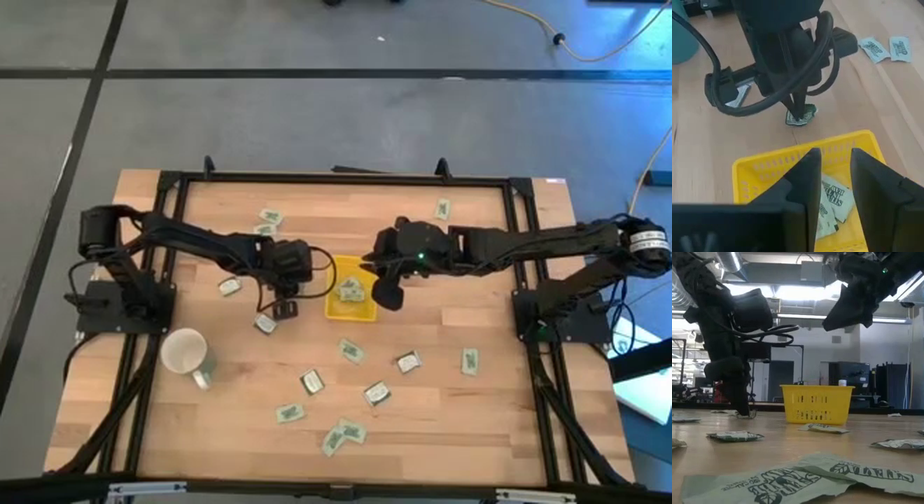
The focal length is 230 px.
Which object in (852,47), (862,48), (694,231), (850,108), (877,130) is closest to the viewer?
(694,231)

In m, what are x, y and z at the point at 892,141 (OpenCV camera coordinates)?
(0.125, 0.020, 0.292)

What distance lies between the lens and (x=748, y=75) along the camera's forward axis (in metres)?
0.27

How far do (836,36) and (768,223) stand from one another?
266 mm

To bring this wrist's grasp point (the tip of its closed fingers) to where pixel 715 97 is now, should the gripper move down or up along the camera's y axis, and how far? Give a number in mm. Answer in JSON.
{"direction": "up", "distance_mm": 48}

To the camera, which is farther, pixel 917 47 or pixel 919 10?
pixel 919 10

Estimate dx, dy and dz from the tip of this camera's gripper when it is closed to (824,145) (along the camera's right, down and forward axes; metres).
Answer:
(0.011, 0.002, 0.134)

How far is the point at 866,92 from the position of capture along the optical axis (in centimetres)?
33.8

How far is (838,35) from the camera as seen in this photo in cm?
26.5

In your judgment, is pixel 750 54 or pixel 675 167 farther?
pixel 750 54

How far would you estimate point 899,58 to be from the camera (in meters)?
0.36

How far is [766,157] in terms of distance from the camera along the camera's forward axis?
0.786ft

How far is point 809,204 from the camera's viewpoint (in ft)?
0.22

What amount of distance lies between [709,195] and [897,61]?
0.34 metres

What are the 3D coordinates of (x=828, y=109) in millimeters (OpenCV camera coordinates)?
(45, -24, 329)

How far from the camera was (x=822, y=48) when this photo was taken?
0.658 ft

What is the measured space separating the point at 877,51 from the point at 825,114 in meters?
0.16

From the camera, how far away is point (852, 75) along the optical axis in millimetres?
359

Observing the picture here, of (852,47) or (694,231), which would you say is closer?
(694,231)

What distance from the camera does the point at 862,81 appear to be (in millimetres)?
350

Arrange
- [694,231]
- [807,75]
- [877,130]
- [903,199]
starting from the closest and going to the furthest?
[694,231]
[903,199]
[807,75]
[877,130]

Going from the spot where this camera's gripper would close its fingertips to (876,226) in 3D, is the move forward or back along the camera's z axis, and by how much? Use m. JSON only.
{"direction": "back", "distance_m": 0.033}

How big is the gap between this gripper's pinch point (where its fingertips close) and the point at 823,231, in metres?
0.16

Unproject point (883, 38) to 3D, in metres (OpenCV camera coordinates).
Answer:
(0.154, -0.159, 0.396)

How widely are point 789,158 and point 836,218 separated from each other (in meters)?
0.08

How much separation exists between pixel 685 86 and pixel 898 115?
0.34 metres

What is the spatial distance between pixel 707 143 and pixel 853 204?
8.34 inches
